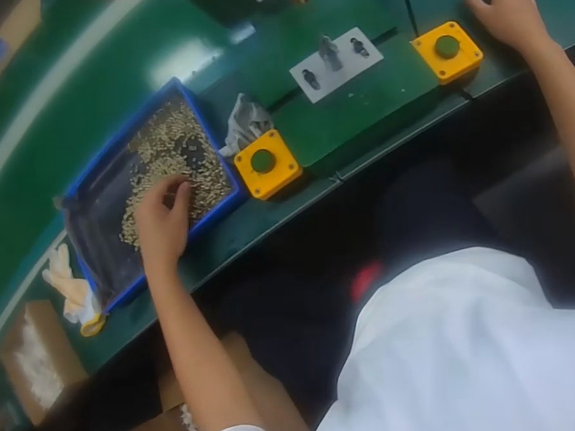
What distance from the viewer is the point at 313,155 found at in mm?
464

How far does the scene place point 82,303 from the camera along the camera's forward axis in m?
0.63

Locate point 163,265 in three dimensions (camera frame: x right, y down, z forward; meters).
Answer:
(-0.163, 0.059, 0.496)

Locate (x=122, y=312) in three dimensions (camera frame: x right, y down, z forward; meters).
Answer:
(-0.285, 0.150, 0.619)

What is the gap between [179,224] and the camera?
0.51 meters

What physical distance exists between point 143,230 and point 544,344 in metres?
0.48

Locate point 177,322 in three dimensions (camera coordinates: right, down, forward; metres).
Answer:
(-0.143, 0.130, 0.479)

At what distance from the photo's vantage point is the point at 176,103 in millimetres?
601

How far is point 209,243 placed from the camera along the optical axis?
0.55 m

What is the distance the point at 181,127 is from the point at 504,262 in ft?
1.70

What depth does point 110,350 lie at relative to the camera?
0.63 metres

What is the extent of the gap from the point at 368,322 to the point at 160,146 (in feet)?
1.36

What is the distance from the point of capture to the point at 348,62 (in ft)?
1.47

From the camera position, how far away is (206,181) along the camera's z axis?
564 mm

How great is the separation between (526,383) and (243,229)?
0.41 metres

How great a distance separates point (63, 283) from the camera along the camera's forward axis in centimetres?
64.8
